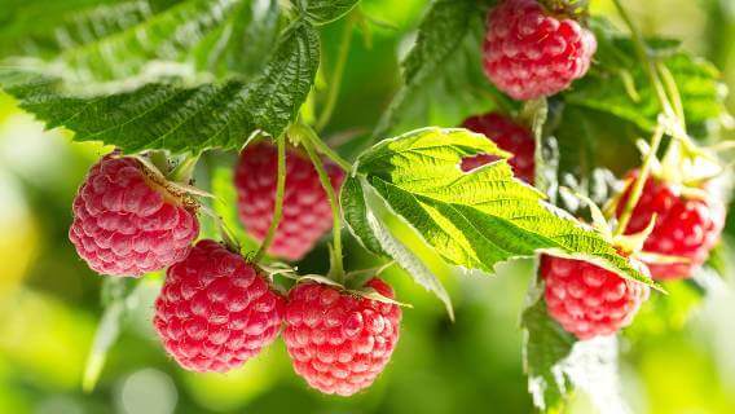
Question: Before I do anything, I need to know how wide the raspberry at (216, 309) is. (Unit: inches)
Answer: 0.8 inches

